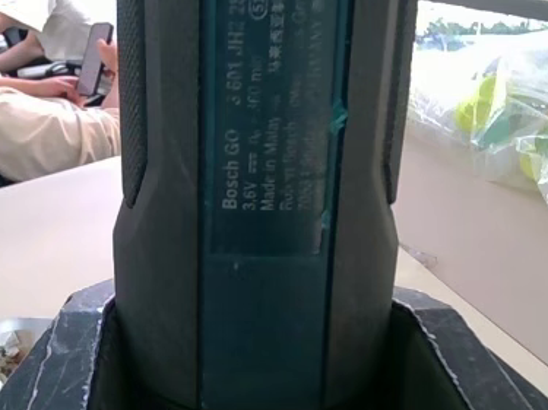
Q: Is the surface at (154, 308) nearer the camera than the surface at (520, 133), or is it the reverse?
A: the surface at (154, 308)
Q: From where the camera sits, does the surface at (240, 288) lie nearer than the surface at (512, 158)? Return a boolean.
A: true
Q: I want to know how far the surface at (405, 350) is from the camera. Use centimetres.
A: about 7.4 cm
